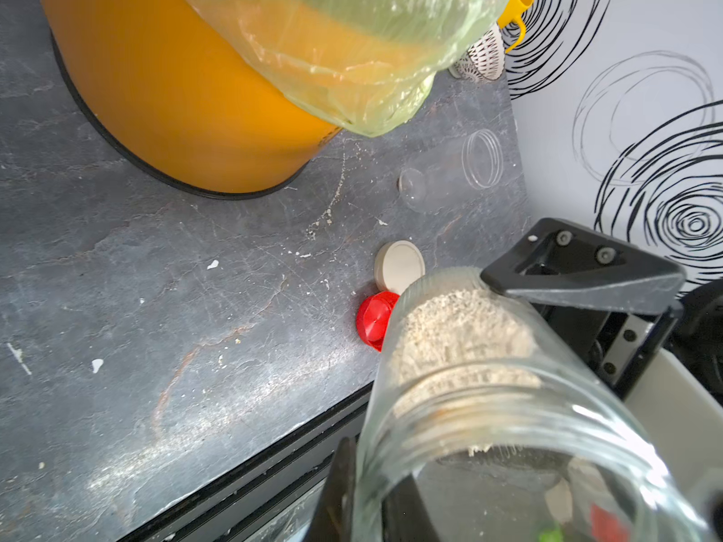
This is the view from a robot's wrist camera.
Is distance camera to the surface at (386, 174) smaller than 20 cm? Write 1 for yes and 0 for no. 0
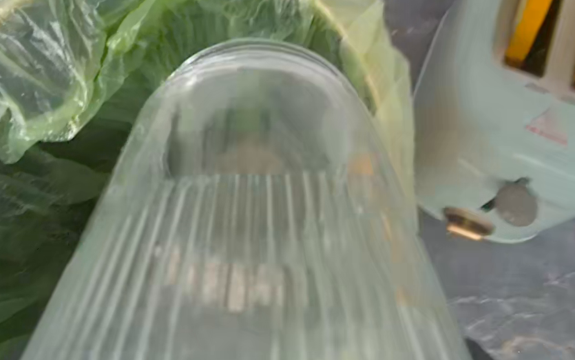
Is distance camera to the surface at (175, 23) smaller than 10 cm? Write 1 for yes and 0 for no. 0
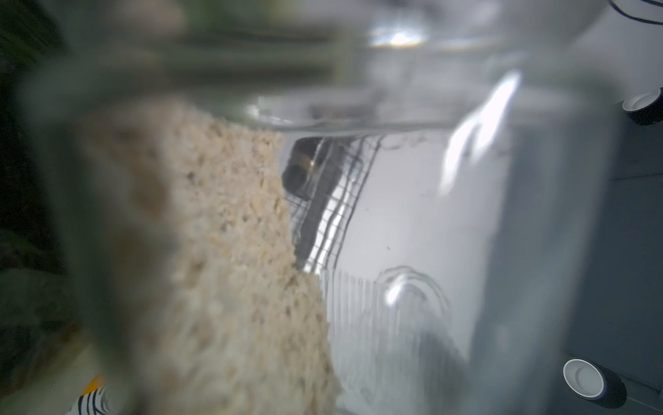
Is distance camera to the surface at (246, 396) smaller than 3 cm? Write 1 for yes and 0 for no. 0
